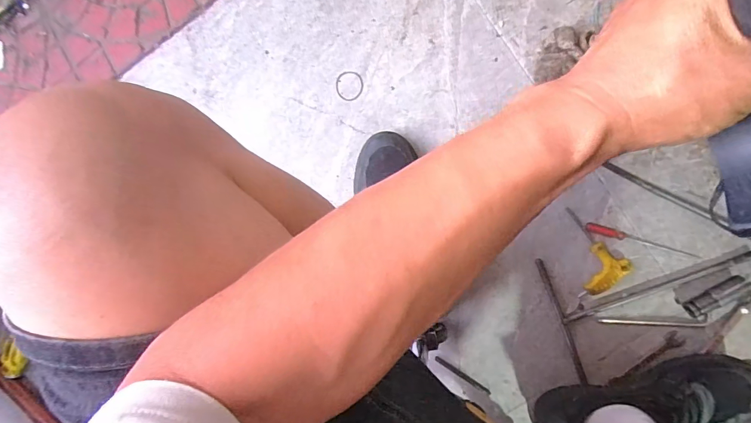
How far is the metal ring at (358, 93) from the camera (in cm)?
62.6
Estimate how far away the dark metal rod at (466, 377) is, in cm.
61.1
